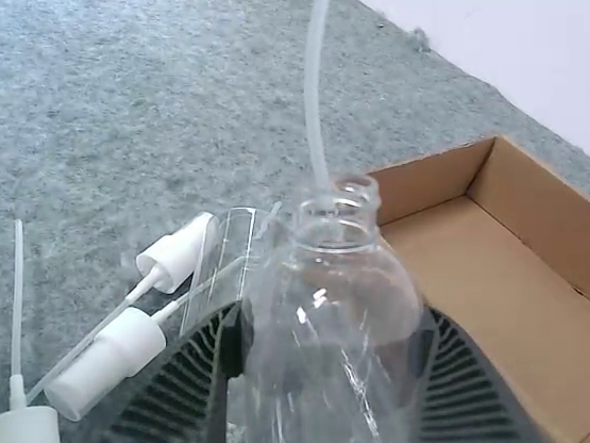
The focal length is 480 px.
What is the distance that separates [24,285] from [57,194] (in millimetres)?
57

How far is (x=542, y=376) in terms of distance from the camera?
24.3cm

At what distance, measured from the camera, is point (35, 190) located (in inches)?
9.92

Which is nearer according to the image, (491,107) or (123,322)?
(123,322)

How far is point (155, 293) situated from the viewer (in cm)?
22.4

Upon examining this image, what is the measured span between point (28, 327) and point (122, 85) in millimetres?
198

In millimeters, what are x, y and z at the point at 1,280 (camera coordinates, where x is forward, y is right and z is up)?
(213, -125, -25)

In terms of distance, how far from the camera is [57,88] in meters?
0.322

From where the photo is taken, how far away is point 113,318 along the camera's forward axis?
20.3 centimetres

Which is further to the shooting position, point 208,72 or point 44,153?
point 208,72

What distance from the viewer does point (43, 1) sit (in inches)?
15.88

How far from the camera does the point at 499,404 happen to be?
85 mm

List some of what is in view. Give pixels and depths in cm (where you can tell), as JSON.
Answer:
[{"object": "box", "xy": [524, 273], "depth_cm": 29.4}, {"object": "clear bottle", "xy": [333, 316]}]

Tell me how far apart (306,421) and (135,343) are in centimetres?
10.7

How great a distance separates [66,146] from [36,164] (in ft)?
0.071

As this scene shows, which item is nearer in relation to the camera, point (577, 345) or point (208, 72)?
point (577, 345)

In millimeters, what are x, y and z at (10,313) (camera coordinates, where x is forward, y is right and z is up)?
(204, -116, -38)

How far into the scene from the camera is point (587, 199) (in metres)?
0.280
